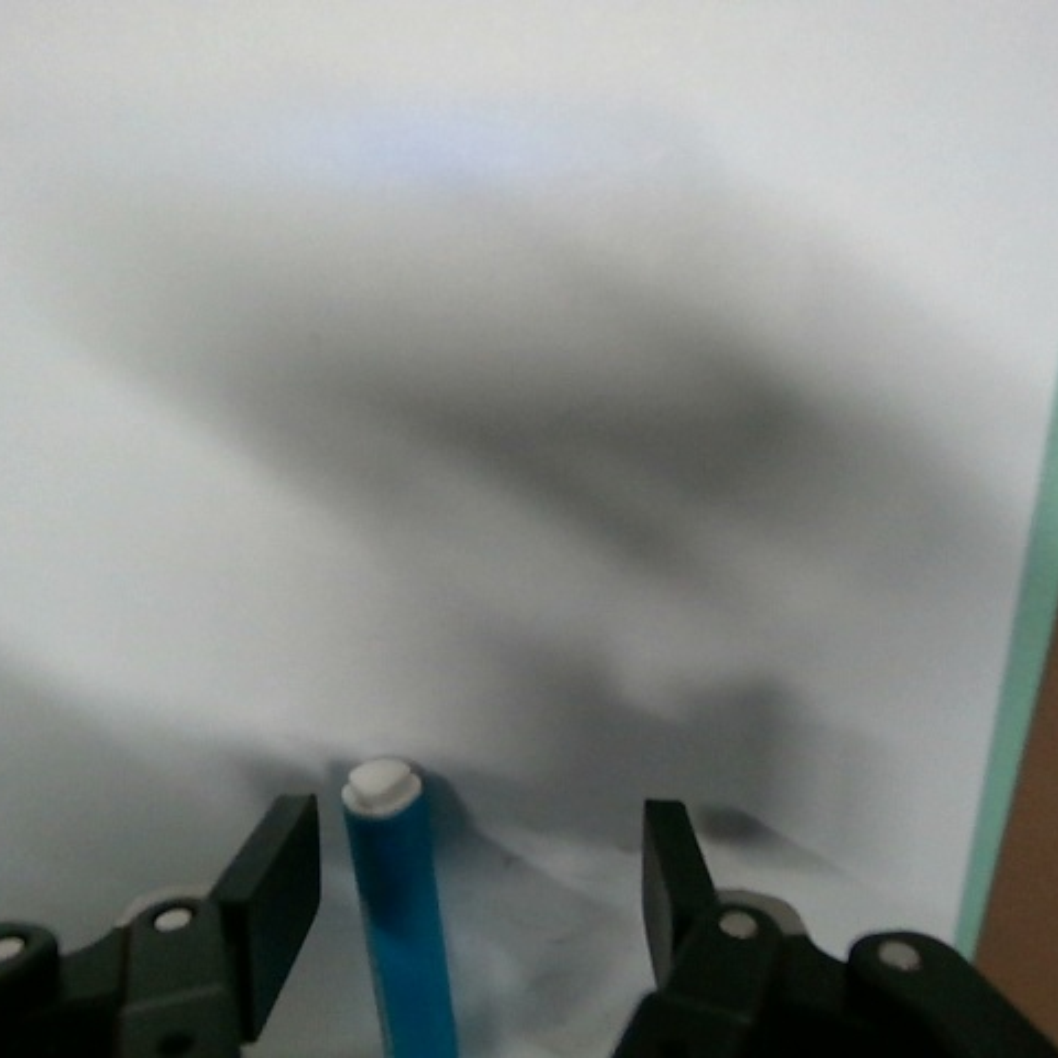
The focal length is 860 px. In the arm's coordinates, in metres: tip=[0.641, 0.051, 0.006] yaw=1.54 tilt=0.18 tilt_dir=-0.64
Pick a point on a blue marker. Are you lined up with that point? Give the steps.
Blue marker: at (402, 926)
Where the gripper would land: (491, 818)
Gap right in the picture ≈ -0.016 m
Gap up in the picture ≈ -0.015 m
Picture right, in the arm's axes = (cos(yaw), sin(yaw)) = (cos(1.54), sin(1.54)) = (0.031, 1.000)
Picture up, in the arm's axes = (-sin(yaw), cos(yaw)) = (-1.000, 0.031)
Move = gap right × picture right + gap up × picture up = -0.016 × (0.031, 1.000) + (-0.015) × (-1.000, 0.031) = (0.015, -0.016) m
Goal = tip + move = (0.641, 0.051) + (0.015, -0.016) = (0.656, 0.035) m
Distance to move = √(0.015² + (-0.016)²) = 0.022 m
Lined up (within 0.02 m)? 0.022 ≥ 0.02, so no
